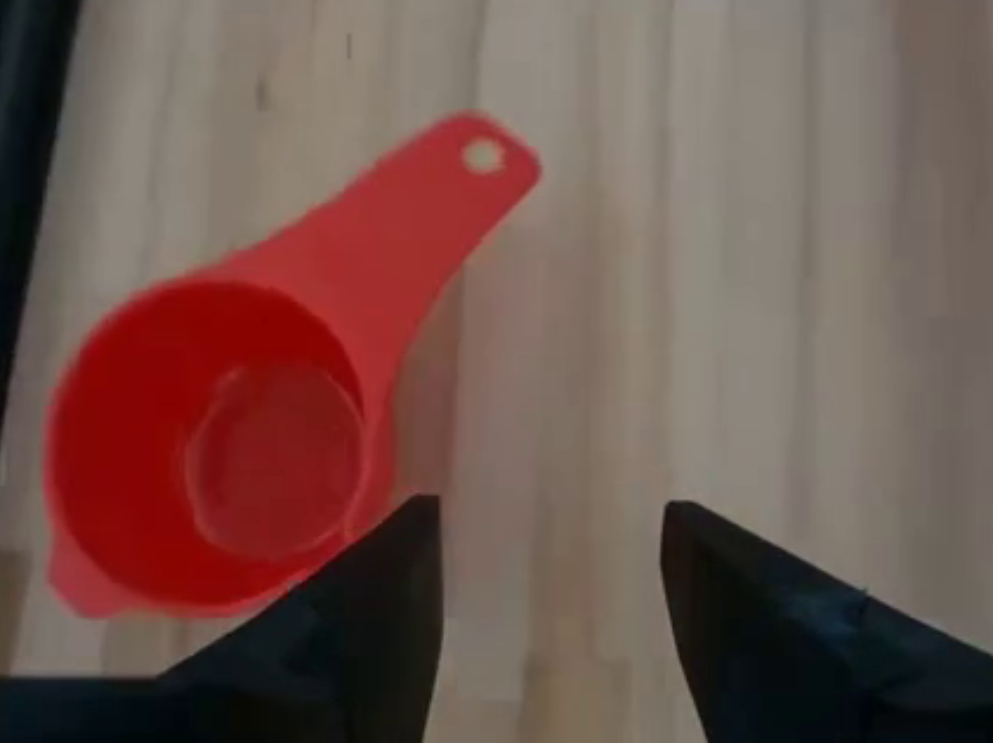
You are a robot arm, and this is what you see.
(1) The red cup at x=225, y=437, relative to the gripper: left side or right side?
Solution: Left
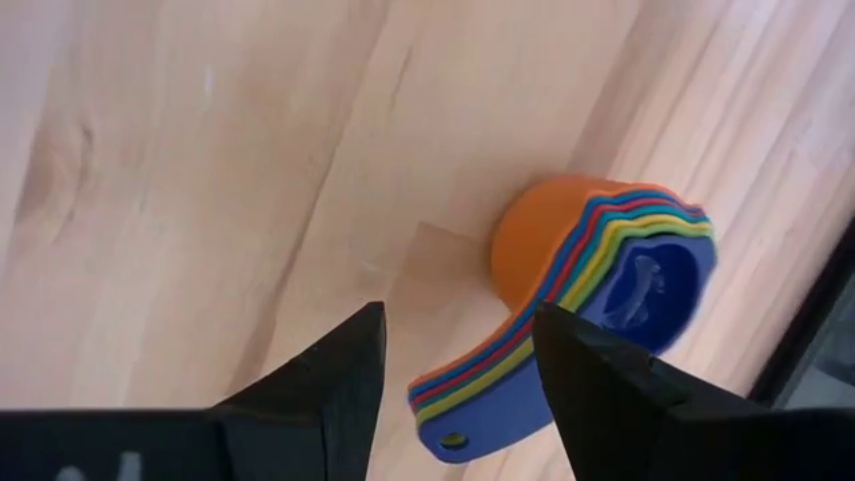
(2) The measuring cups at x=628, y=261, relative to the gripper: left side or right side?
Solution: Right
